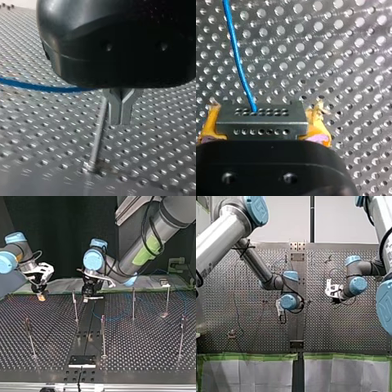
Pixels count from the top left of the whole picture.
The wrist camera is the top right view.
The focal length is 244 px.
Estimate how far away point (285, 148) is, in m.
0.086
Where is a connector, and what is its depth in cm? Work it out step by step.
Position in the image: (259, 126)
Edges: (213, 122), (306, 120)
Size in pixels = √((306 - 213)² + (122 - 120)²) = 93 px
Real size ≈ 4.5 cm
Depth = focal length · real size / size in pixels = 244 · 4.5 / 93 = 11.8 cm
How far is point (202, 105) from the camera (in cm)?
33.5
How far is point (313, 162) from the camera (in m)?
0.079
